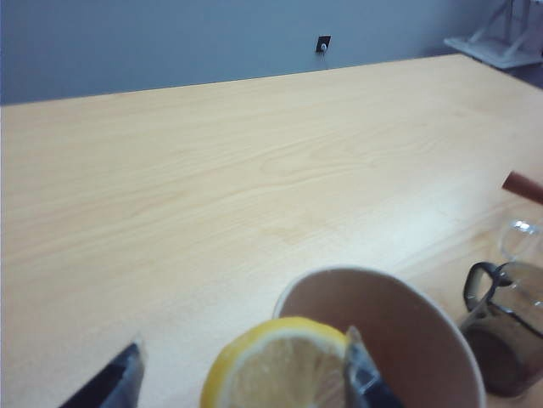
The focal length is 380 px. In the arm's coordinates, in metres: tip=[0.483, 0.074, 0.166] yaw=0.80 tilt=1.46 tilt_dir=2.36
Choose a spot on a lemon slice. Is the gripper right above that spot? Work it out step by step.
Lemon slice: at (285, 363)
Where the gripper would land: (237, 396)
Gap right in the image ≈ 0.012 m
Gap up in the image ≈ 0.008 m
Image right, in the arm's axes = (cos(yaw), sin(yaw)) = (cos(0.80), sin(0.80)) = (0.697, 0.717)
Image up, in the arm's axes = (-sin(yaw), cos(yaw)) = (-0.717, 0.697)
Move = gap right · image right + gap up · image up = 0.012 · (0.697, 0.717) + 0.008 · (-0.717, 0.697) = (0.003, 0.014) m
New position = tip + move = (0.483, 0.074) + (0.003, 0.014) = (0.486, 0.088) m
Distance to move = √(0.003² + 0.014²) = 0.014 m
Lined up (within 0.02 m)? 0.014 < 0.02, so yes
